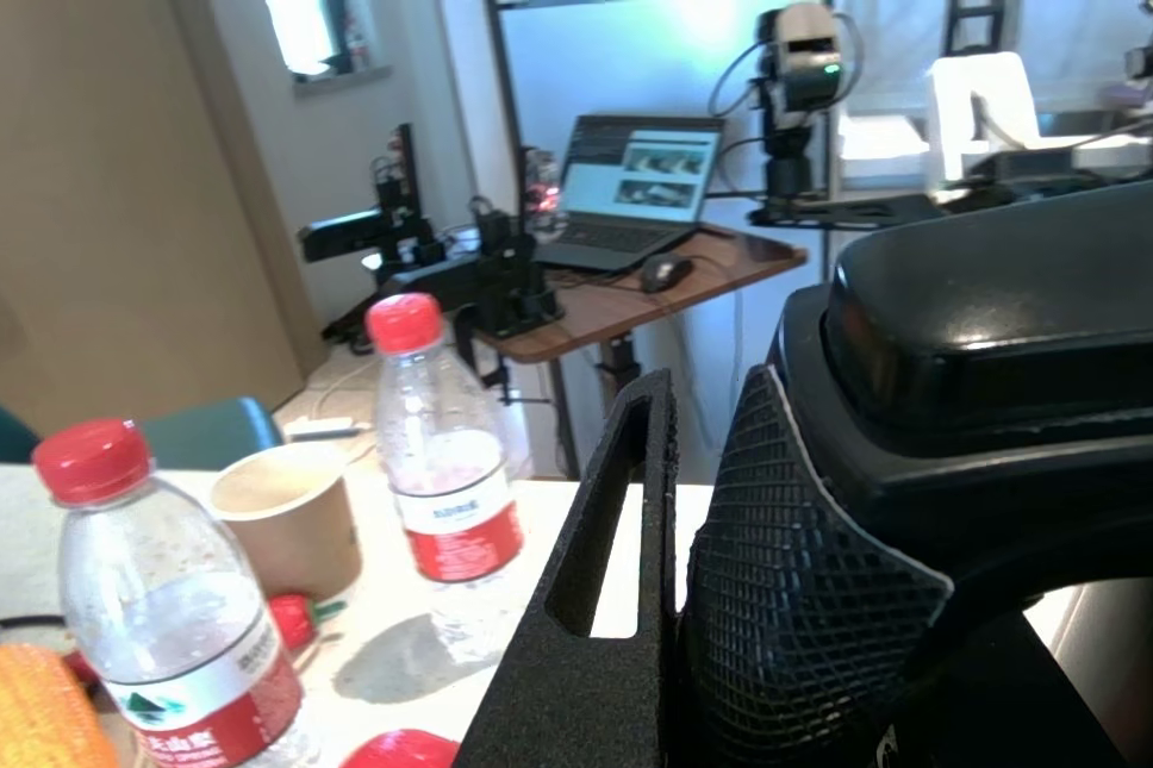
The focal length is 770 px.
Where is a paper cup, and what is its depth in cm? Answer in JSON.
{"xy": [290, 518], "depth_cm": 44.3}
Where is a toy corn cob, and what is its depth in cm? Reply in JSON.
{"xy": [32, 732], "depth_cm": 37.2}
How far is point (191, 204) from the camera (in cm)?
228.3
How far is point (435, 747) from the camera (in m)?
0.32
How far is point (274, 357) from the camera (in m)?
2.65
